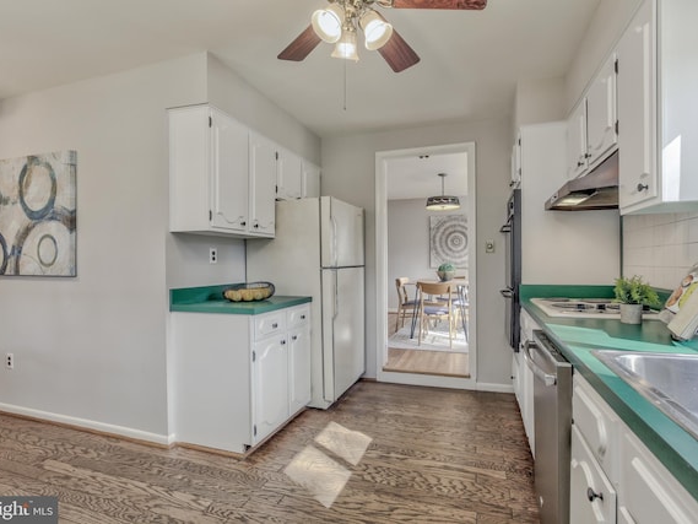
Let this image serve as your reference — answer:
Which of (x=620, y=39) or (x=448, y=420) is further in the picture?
(x=448, y=420)

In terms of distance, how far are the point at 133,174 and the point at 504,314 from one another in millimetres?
3031

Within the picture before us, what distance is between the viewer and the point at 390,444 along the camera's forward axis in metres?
2.24

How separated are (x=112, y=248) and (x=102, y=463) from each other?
4.28 ft

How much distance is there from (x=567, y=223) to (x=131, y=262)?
284 cm

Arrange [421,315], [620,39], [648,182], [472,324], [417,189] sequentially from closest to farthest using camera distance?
[648,182]
[620,39]
[472,324]
[421,315]
[417,189]

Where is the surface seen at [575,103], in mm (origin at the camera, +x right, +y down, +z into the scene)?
(1398, -972, 2104)

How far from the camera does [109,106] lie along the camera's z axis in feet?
8.13

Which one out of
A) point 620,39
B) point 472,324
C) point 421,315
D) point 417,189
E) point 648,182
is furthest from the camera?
point 417,189

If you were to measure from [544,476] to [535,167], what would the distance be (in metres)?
1.81

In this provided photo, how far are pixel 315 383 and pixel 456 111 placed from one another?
8.46ft

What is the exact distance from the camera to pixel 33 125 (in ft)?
8.99

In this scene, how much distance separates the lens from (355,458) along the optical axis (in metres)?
2.10

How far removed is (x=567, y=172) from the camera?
2.19 metres

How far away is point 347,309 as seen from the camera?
313cm

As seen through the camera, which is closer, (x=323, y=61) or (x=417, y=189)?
(x=323, y=61)

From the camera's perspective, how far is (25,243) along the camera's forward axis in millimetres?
2734

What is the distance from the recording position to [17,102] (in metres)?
2.81

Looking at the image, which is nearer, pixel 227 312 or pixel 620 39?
pixel 620 39

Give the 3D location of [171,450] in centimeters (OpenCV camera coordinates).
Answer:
(-109, 117, 224)

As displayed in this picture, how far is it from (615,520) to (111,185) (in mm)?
2973

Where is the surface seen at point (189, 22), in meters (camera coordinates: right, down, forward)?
(-0.86, -1.30, 1.96)

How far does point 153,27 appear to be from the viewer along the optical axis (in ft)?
6.57
